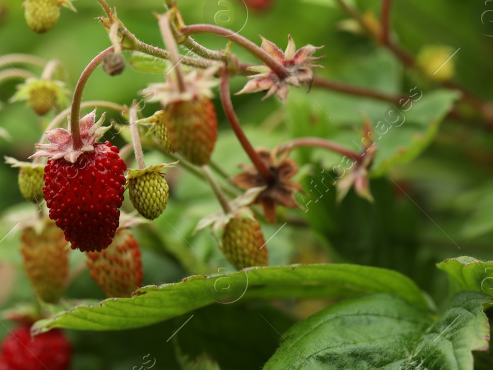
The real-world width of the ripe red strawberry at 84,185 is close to 0.010 m.
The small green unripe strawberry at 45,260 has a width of 0.007 m.
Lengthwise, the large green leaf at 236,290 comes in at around 0.049 m.
